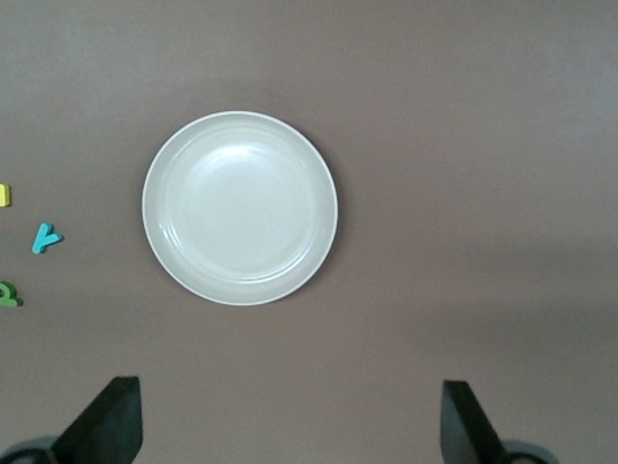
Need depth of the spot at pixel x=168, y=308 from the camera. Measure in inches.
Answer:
22.4
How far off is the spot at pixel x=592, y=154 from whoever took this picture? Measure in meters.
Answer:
0.507
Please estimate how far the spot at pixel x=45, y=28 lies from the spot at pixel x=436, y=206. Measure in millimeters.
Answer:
442
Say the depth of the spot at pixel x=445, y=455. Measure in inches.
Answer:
5.6
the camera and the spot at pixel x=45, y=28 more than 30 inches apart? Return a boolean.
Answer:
false
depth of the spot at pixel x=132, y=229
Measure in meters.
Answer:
0.555
